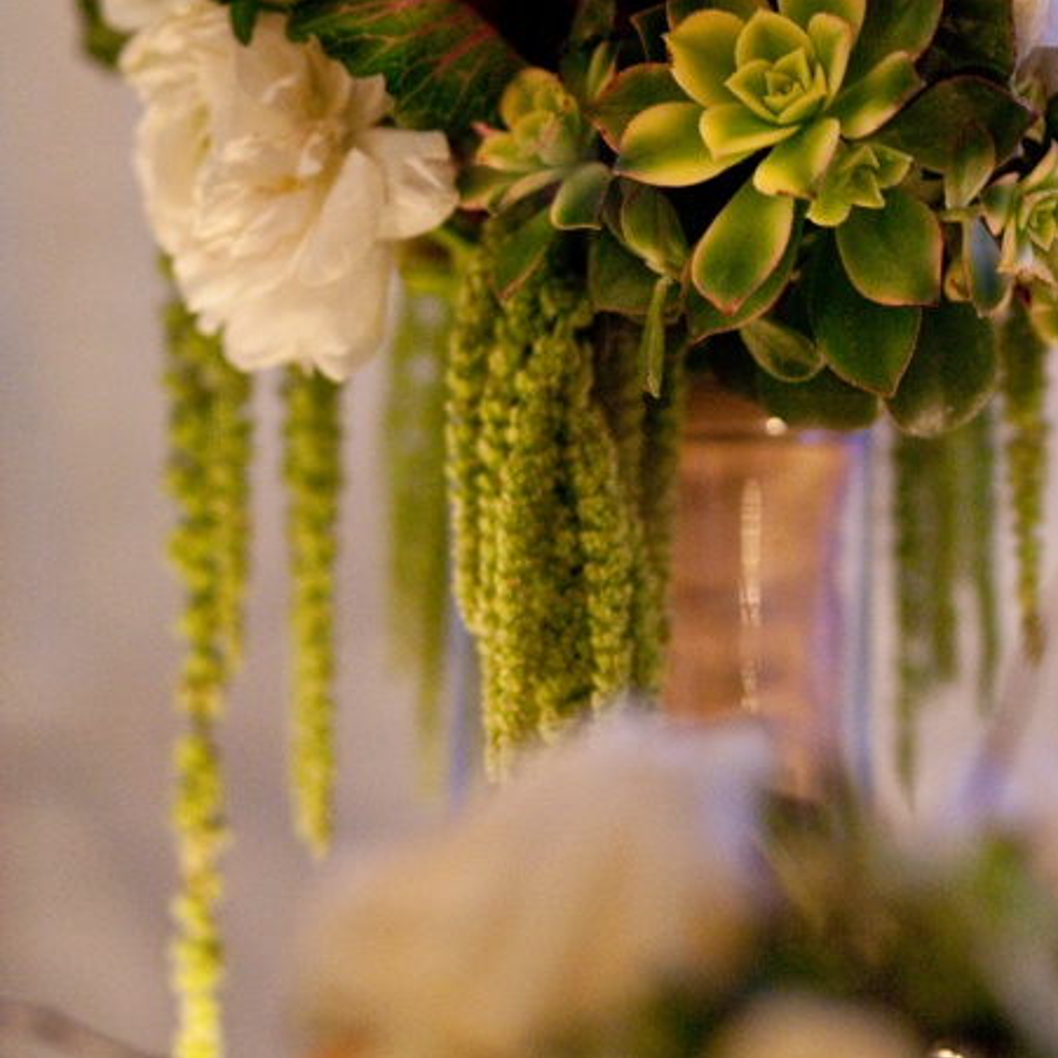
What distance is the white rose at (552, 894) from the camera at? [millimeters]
560 mm.

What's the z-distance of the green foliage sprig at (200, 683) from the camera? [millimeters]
998 mm.

